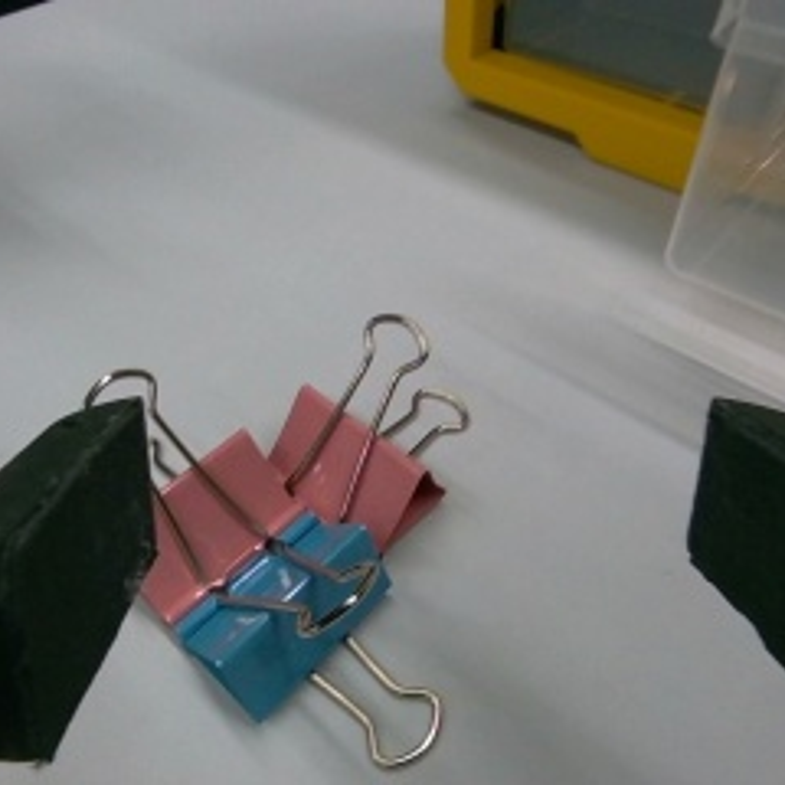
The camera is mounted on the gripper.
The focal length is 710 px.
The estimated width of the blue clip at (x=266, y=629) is 27 mm.
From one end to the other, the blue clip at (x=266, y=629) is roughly 45 mm.
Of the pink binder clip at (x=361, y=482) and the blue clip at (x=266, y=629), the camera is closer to the blue clip.
